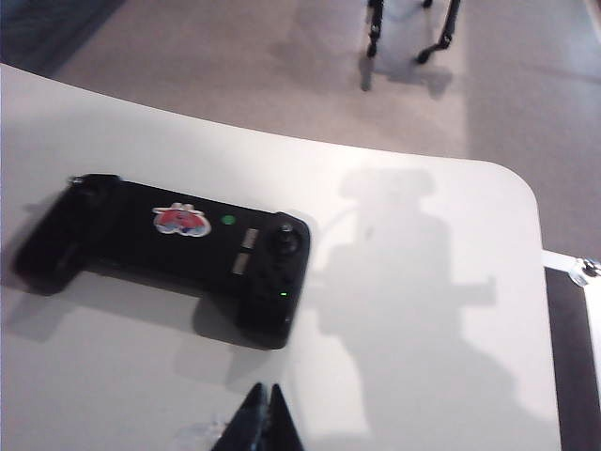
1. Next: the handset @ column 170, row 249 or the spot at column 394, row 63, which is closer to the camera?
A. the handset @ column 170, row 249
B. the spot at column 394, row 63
A.
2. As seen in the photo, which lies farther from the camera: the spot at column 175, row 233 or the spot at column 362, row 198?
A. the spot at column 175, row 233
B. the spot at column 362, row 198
B.
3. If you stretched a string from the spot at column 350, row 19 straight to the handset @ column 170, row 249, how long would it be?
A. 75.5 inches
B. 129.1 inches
A.
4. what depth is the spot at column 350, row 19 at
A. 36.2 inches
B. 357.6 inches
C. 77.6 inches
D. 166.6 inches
C.
